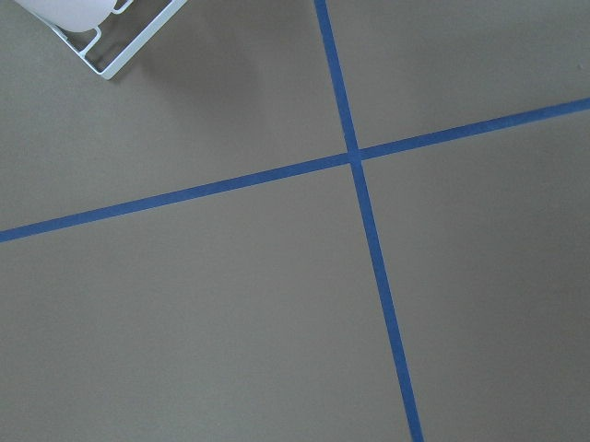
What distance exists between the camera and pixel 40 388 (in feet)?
1.27

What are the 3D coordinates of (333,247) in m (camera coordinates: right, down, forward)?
(0.033, 0.021, 0.370)

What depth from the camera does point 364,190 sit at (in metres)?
0.37

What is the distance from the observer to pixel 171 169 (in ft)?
1.25

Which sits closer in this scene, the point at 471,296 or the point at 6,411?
the point at 471,296

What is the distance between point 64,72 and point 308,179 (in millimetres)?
243

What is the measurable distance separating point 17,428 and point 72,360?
83 millimetres

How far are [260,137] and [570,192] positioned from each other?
0.27 meters

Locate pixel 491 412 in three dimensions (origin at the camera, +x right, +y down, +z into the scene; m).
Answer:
(0.165, 0.159, 0.359)

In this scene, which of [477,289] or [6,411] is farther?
[6,411]

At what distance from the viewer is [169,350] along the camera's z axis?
0.38 metres

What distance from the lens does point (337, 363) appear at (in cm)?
36.9

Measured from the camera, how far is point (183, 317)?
0.38 metres

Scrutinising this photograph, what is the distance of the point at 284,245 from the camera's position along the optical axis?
373mm

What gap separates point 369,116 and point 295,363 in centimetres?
22.3

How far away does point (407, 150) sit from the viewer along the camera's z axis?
367mm

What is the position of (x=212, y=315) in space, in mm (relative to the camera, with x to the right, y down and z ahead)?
(-73, 81, 377)

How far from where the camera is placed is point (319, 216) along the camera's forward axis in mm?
371

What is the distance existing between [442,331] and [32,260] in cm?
36.8

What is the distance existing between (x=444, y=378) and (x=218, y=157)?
272 millimetres
